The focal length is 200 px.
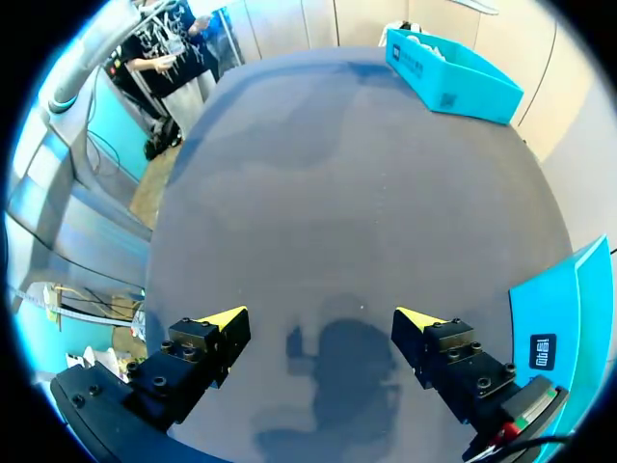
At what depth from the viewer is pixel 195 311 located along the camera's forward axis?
10.00 inches

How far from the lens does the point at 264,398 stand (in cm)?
20.1

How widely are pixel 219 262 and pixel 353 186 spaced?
0.773ft

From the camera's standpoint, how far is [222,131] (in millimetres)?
404

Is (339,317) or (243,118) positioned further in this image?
(243,118)

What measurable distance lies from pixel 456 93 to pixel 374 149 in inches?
10.81

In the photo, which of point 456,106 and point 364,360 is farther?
point 456,106

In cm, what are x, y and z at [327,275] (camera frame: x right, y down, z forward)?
(0.6, 4.9, 25.7)

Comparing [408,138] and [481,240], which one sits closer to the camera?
[481,240]

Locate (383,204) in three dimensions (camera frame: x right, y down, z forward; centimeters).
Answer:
(8.9, -4.7, 28.4)

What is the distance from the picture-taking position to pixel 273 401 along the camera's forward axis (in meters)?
0.199

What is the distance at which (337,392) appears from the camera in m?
0.199

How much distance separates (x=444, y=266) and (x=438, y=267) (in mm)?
11

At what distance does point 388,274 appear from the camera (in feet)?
0.813

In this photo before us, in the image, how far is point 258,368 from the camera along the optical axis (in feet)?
0.717

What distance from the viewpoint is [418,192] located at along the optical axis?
28.6cm
